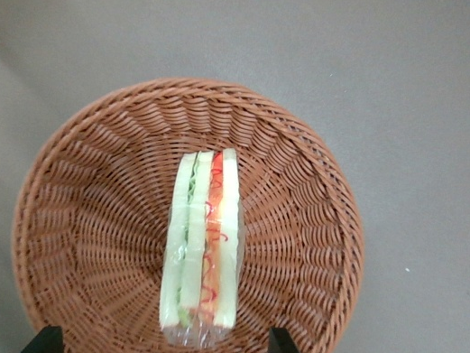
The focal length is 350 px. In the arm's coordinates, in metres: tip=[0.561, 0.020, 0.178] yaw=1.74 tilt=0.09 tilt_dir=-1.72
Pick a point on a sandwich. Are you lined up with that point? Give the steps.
Sandwich: pixel (203, 248)
Spot straight below the gripper: (182, 291)
Gap right in the image ≈ 0.012 m
Gap up in the image ≈ 0.023 m
Image right, in the arm's axes = (cos(yaw), sin(yaw)) = (cos(1.74), sin(1.74)) = (-0.168, 0.986)
Image up, in the arm's axes = (-sin(yaw), cos(yaw)) = (-0.986, -0.168)
Move = gap right × image right + gap up × image up = 0.012 × (-0.168, 0.986) + 0.023 × (-0.986, -0.168) = (-0.025, 0.008) m
Target = tip + move = (0.561, 0.020) + (-0.025, 0.008) = (0.536, 0.028) m
Distance to move = √((-0.025)² + 0.008²) = 0.026 m
Lined up (within 0.02 m)? 0.026 ≥ 0.02, so no
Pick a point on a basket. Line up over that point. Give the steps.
Basket: pixel (85, 217)
Spot straight below the gripper: (182, 291)
Gap right in the image ≈ -0.105 m
Gap up in the image ≈ 0.032 m
Image right, in the arm's axes = (cos(yaw), sin(yaw)) = (cos(1.74), sin(1.74)) = (-0.168, 0.986)
Image up, in the arm's axes = (-sin(yaw), cos(yaw)) = (-0.986, -0.168)
Move = gap right × image right + gap up × image up = -0.105 × (-0.168, 0.986) + 0.032 × (-0.986, -0.168) = (-0.014, -0.109) m
Target = tip + move = (0.561, 0.020) + (-0.014, -0.109) = (0.547, -0.089) m
Distance to move = √((-0.014)² + (-0.109)²) = 0.110 m
Already lined up (within 0.02 m)? 0.110 ≥ 0.02, so no
